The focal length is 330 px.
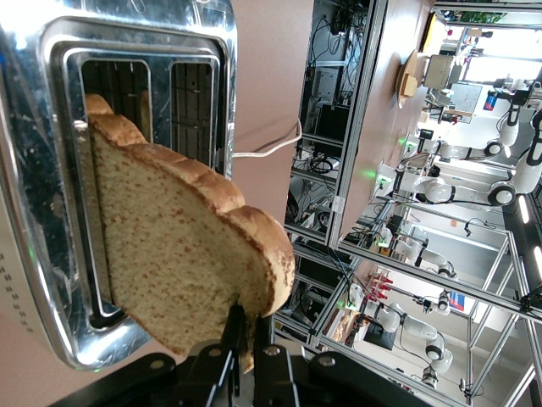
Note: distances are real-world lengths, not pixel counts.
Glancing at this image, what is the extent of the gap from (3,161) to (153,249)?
6.8 cm

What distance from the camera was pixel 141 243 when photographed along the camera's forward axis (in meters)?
0.160

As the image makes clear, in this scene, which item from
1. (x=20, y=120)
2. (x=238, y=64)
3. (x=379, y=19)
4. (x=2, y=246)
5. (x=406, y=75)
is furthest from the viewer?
(x=406, y=75)

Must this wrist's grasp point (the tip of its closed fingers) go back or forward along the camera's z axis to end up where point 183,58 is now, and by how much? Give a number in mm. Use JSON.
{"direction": "forward", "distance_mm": 19}

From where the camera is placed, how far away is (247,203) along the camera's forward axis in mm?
677

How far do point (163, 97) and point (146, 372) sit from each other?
0.136 meters

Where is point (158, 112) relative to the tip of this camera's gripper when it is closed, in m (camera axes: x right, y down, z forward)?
(-0.052, -0.110, 0.015)

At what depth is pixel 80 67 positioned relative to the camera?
0.135m

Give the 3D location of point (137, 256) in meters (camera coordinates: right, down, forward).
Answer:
(-0.068, 0.026, 0.165)

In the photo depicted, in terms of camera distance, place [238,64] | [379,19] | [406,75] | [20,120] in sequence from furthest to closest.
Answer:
[406,75] → [379,19] → [238,64] → [20,120]

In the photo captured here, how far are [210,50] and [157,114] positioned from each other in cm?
5.7

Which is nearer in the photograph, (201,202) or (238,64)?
(201,202)

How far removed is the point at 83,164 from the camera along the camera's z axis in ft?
0.494

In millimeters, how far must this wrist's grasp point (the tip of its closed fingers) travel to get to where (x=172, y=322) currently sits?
41

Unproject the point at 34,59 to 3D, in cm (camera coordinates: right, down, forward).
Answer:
(-8.9, -5.4, 12.0)

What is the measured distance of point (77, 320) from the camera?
17.7 cm

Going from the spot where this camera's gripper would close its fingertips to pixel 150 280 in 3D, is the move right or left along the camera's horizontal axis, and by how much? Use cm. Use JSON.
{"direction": "left", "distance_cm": 5.2}

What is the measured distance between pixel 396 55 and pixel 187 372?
70.63 inches

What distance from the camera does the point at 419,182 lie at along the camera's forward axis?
80.01 inches

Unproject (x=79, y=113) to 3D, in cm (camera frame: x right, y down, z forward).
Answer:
(-8.4, -4.0, 14.1)

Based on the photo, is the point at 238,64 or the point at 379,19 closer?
the point at 238,64

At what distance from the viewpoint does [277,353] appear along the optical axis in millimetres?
115

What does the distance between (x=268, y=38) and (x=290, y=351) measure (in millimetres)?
564

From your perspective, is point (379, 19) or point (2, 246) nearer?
point (2, 246)

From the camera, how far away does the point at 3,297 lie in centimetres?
18.5

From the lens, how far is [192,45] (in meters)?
0.186

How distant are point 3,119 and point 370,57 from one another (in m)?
1.386
